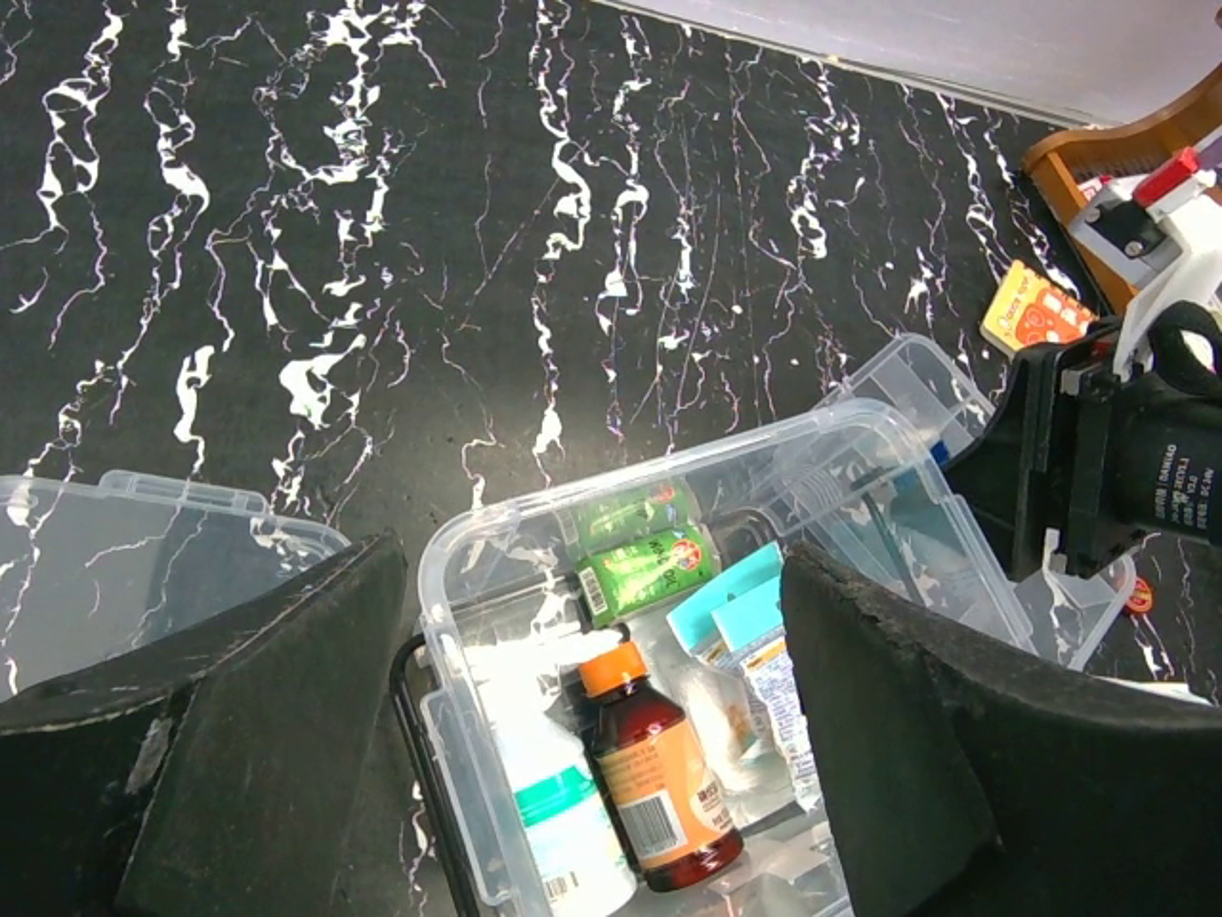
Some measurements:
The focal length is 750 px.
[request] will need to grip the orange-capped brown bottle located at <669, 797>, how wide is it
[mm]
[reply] Around 42 mm.
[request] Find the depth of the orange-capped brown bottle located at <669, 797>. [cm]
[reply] Around 30.5 cm.
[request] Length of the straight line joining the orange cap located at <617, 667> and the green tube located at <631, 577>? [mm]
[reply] Around 46 mm.
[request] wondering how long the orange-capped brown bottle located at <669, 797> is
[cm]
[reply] Around 9.7 cm.
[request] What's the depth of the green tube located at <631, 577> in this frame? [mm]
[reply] Around 358 mm.
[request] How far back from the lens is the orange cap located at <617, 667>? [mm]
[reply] Around 330 mm.
